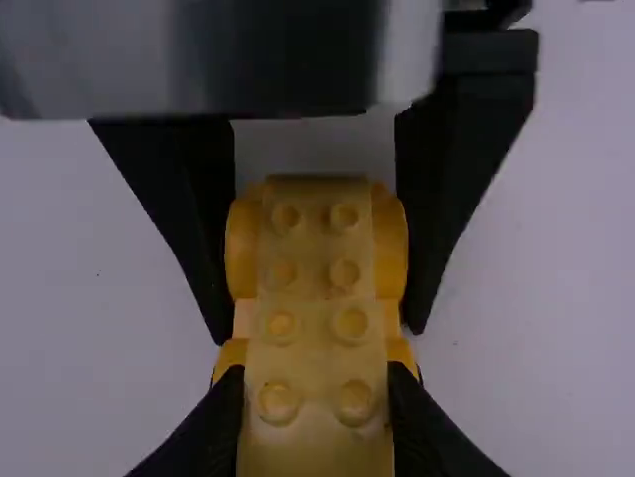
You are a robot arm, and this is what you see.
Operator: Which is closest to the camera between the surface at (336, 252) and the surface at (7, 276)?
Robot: surface at (336, 252)
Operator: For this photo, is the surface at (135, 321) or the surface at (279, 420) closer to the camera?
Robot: surface at (279, 420)
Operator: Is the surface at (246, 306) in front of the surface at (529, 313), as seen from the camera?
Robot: yes
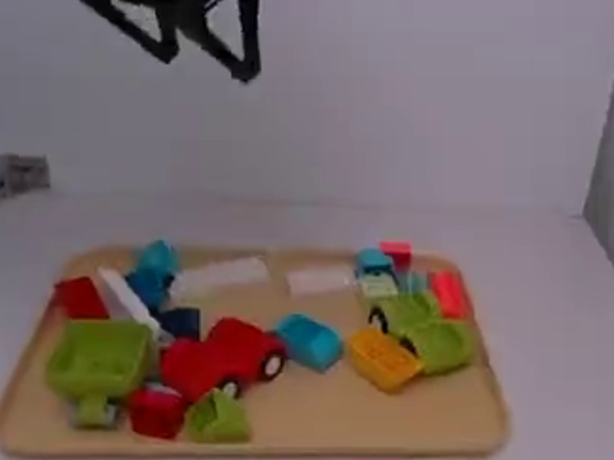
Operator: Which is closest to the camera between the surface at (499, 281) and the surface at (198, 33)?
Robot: surface at (198, 33)
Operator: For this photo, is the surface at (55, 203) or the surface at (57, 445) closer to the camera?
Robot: surface at (57, 445)
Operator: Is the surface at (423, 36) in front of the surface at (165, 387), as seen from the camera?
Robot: no
